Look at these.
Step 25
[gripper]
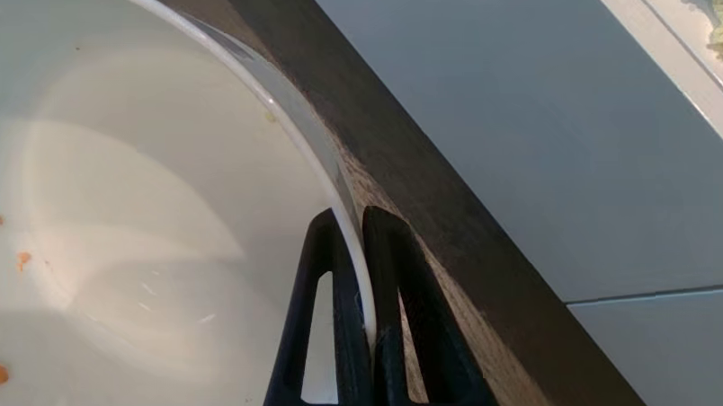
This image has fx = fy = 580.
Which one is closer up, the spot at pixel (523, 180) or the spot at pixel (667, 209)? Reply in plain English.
Closer: the spot at pixel (667, 209)
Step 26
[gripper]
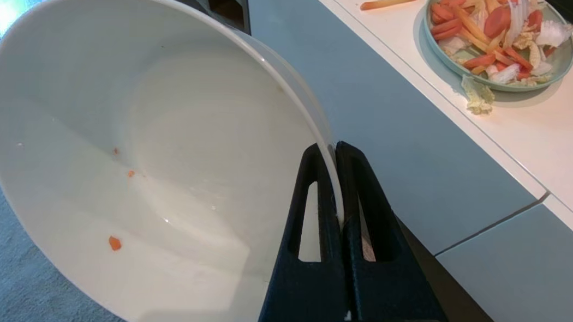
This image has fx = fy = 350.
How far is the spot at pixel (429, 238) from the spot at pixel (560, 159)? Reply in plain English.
~271 millimetres
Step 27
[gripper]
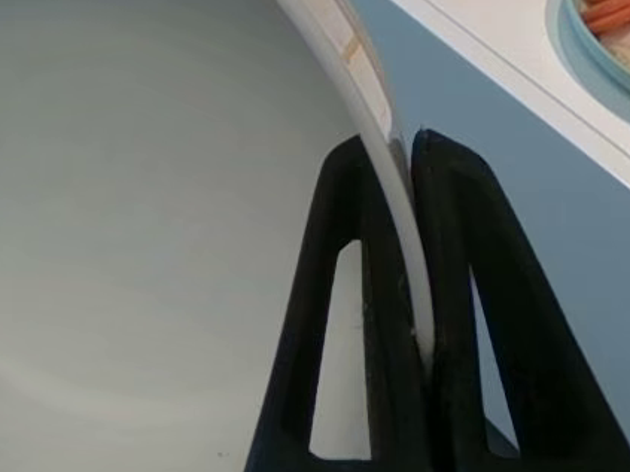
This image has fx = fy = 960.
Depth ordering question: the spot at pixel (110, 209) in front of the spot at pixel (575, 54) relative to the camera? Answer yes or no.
yes
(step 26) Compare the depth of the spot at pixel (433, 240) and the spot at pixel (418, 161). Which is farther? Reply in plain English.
The spot at pixel (433, 240) is farther.
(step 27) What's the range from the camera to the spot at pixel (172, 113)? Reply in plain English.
Depth: 157 millimetres.
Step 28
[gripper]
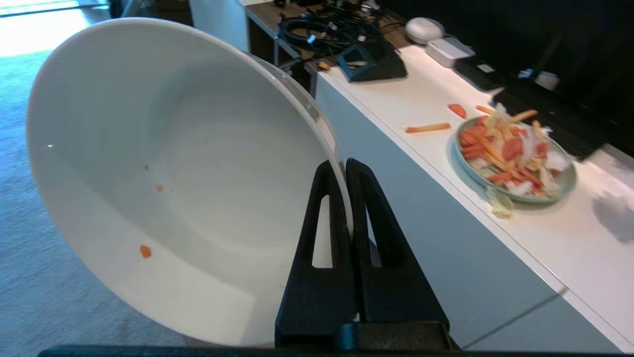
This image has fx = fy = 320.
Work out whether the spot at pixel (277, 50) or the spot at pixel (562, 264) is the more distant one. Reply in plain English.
The spot at pixel (277, 50) lies farther out.
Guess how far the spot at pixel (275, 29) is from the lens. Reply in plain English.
The camera is 815 millimetres from the spot at pixel (275, 29).
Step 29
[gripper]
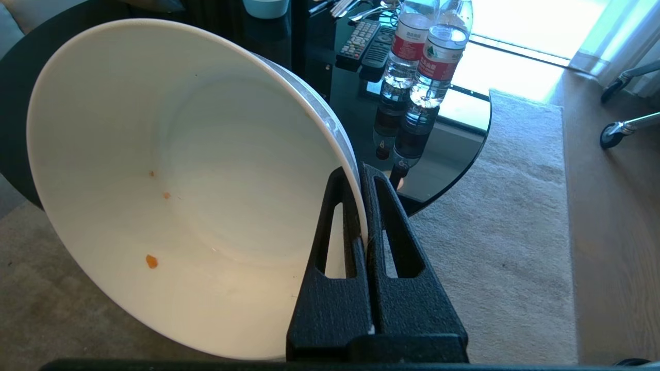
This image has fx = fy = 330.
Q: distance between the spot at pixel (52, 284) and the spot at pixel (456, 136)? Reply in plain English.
My estimate is 954 millimetres.
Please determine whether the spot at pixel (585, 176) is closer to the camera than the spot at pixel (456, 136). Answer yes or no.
no
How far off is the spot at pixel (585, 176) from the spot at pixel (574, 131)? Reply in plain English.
About 261 millimetres, straight-line.
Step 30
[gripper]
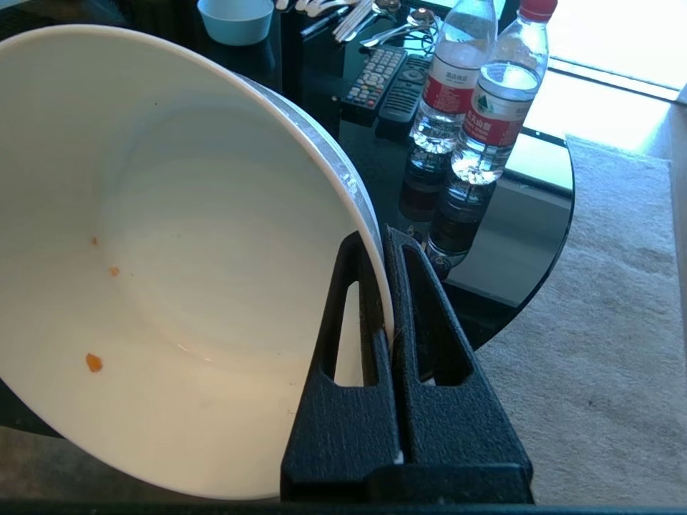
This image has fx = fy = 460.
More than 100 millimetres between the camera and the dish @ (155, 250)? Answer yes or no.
yes
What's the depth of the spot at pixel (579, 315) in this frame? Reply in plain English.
1001 millimetres from the camera.
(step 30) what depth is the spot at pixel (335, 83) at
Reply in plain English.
Roughly 695 millimetres.
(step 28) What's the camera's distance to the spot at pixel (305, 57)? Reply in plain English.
The depth is 722 millimetres.
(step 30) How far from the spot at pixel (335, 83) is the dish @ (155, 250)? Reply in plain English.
About 596 millimetres.
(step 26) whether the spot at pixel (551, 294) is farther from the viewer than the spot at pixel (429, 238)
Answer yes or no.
no
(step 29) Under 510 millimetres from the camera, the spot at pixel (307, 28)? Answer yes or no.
no
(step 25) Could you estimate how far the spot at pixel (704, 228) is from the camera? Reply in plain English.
Close to 358 millimetres.
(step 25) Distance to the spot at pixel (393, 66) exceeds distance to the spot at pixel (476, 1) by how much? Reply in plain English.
Just about 170 millimetres.
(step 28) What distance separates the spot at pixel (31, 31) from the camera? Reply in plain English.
Maybe 1518 millimetres.
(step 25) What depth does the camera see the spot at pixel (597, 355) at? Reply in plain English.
Close to 692 millimetres.
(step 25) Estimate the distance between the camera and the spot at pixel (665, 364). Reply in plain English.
Estimated at 497 millimetres.
